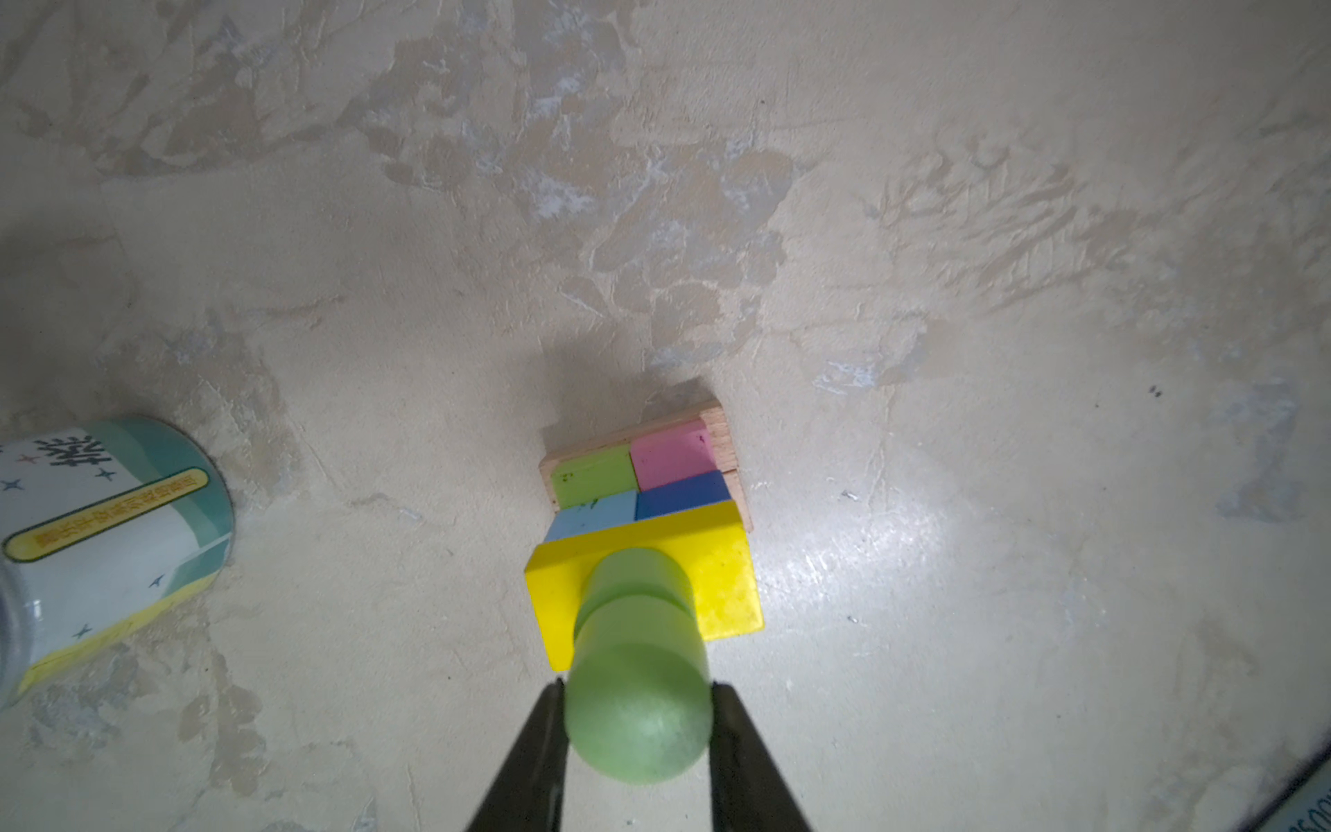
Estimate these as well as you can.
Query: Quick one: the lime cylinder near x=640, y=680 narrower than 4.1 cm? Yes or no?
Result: Yes.
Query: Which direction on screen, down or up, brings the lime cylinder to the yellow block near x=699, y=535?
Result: Up.
